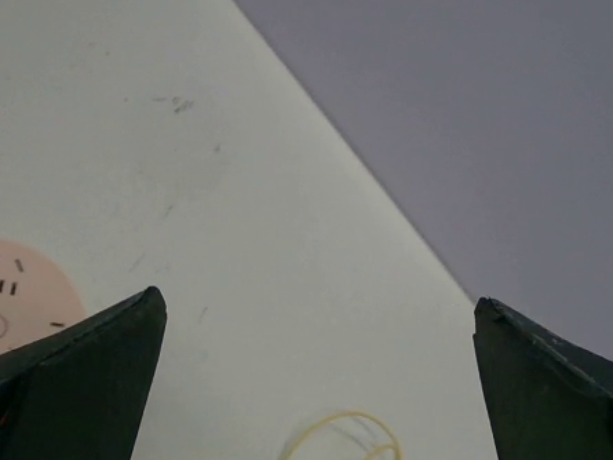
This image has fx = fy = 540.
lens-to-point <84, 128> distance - 41.0 centimeters.
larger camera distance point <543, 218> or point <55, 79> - Point <543, 218>.
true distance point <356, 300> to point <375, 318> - 3.3 centimeters.
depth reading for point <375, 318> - 58.1 centimeters.
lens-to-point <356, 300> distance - 56.9 centimeters.
